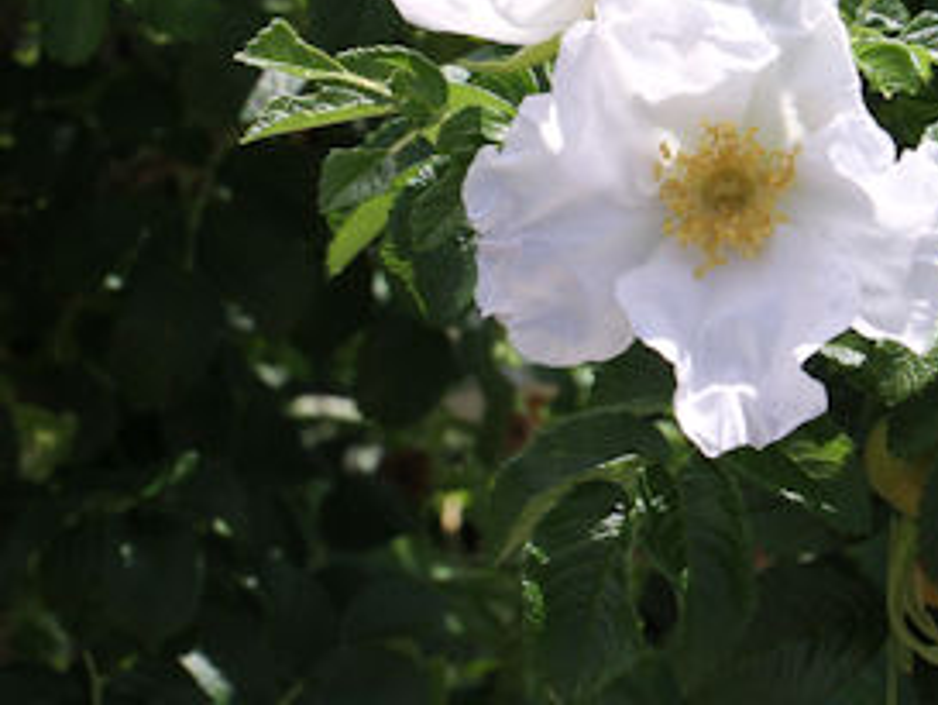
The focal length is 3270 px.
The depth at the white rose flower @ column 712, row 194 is 445 mm.
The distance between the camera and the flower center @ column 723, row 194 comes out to 445 mm.
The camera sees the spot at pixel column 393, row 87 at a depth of 470 mm.
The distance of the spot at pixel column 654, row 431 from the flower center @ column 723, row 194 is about 66 mm.
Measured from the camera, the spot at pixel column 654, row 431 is 498 mm away.
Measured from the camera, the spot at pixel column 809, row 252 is 442 mm away.
